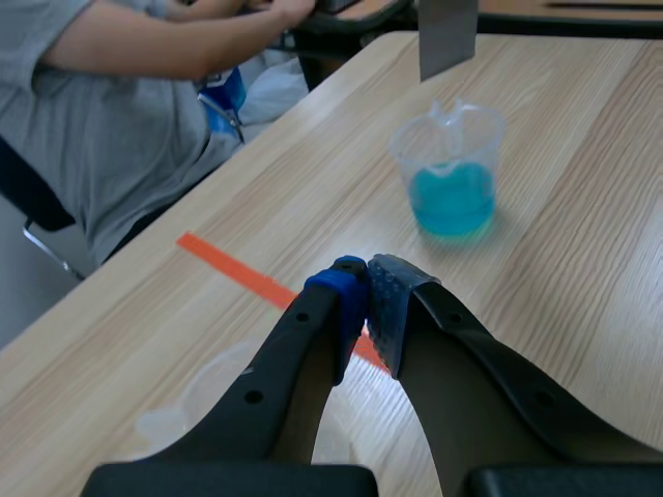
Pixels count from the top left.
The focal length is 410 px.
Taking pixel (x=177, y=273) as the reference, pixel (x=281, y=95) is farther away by 159.8 cm.
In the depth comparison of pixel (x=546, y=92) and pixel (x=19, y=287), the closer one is pixel (x=546, y=92).
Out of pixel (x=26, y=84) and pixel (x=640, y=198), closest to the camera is pixel (x=640, y=198).
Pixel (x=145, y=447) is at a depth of 31.6 cm.
